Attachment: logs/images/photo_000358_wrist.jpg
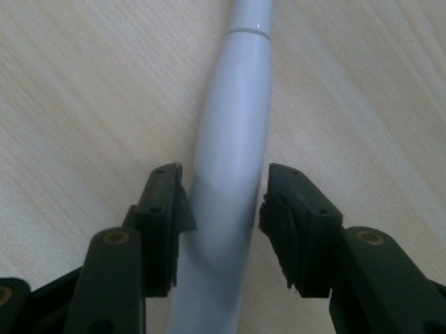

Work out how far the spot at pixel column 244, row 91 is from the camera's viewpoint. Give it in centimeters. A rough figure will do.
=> 9 centimetres
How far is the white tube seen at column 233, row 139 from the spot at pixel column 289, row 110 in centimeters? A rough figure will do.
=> 5 centimetres
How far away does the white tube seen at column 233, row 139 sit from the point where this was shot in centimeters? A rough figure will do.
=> 9 centimetres
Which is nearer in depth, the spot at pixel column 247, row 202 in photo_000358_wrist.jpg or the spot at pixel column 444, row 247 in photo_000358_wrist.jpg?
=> The spot at pixel column 247, row 202 in photo_000358_wrist.jpg
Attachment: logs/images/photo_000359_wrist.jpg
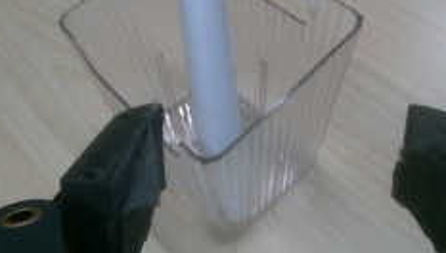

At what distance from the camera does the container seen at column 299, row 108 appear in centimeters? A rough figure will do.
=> 17 centimetres
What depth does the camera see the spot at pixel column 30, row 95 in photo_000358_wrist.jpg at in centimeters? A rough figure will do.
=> 11 centimetres
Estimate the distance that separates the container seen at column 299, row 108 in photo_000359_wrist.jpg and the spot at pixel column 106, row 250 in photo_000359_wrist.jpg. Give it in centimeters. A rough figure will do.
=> 12 centimetres
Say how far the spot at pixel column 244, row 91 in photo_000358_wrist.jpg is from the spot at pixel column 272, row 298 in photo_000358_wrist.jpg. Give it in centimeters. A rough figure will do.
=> 9 centimetres
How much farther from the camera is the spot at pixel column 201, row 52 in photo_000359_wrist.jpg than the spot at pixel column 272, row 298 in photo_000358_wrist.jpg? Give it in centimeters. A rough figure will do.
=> 8 centimetres
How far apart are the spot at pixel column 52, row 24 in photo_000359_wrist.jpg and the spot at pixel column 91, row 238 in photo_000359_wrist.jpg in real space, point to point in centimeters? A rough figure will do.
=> 32 centimetres
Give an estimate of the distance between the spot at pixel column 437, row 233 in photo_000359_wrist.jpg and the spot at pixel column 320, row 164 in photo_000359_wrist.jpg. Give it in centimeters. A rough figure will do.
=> 18 centimetres
